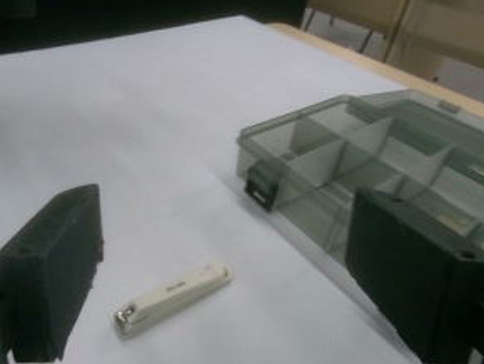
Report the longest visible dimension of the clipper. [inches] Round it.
about 3 in
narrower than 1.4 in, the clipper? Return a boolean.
true
